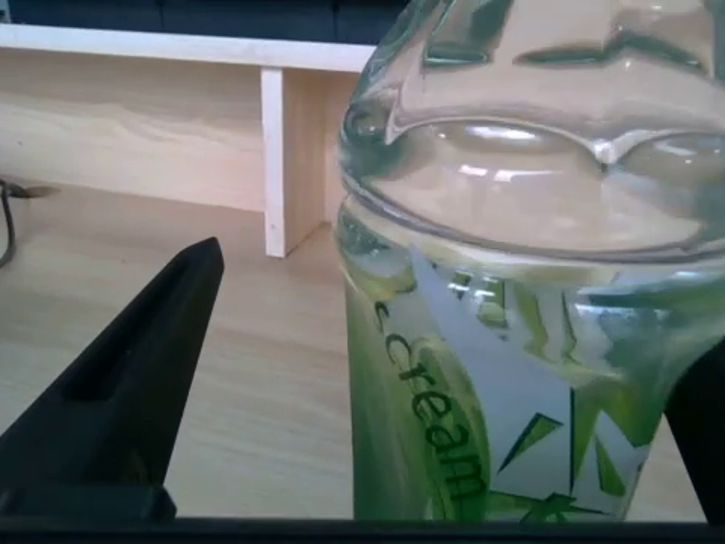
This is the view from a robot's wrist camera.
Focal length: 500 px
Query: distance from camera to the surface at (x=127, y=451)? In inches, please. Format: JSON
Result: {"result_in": 3.0}
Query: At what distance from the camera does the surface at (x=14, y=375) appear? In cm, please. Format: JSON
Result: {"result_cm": 28.1}
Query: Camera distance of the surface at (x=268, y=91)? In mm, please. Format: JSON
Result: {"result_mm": 376}
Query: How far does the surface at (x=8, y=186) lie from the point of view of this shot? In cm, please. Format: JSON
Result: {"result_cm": 57.8}
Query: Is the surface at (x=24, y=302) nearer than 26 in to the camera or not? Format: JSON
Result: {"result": true}
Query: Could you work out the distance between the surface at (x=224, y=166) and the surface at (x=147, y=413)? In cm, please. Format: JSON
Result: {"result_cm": 47.9}
